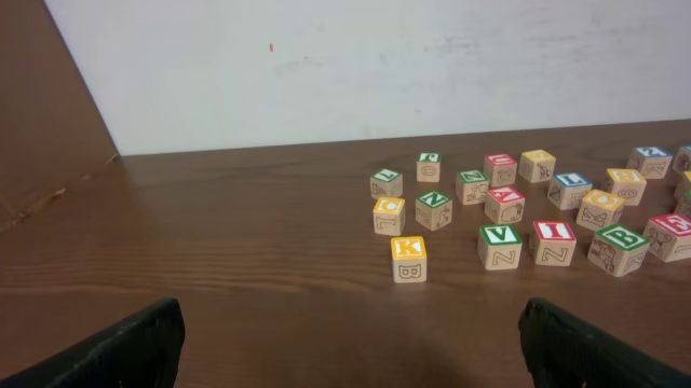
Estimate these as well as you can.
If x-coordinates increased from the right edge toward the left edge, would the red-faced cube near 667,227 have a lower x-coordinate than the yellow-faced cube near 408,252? Yes
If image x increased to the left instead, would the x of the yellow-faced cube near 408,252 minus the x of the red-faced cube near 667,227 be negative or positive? Positive
